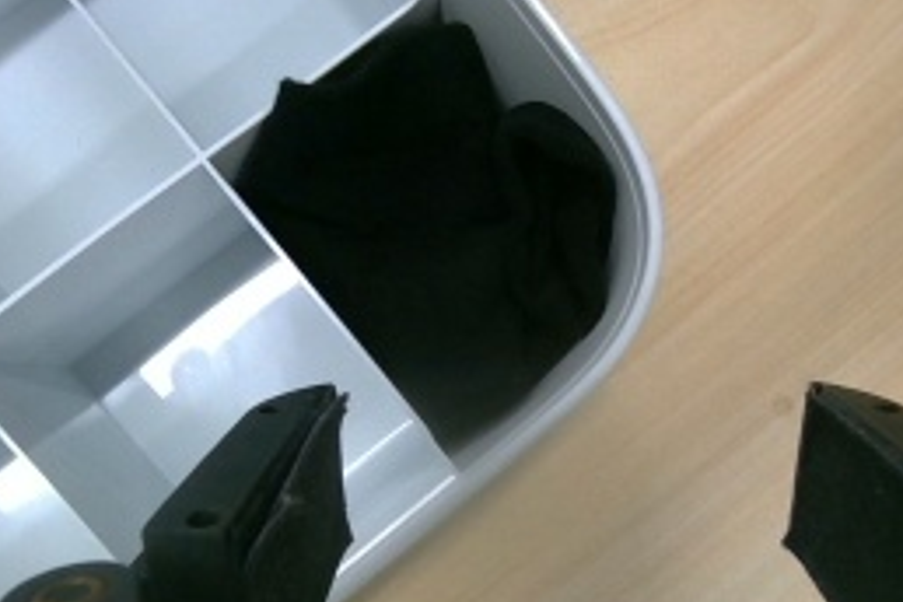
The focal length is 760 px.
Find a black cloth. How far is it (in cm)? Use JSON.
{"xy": [432, 194], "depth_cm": 16.1}
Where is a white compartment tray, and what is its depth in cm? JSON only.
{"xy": [36, 306], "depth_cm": 14.9}
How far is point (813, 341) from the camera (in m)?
0.221
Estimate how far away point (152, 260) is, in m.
0.169
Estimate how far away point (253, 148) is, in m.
0.152
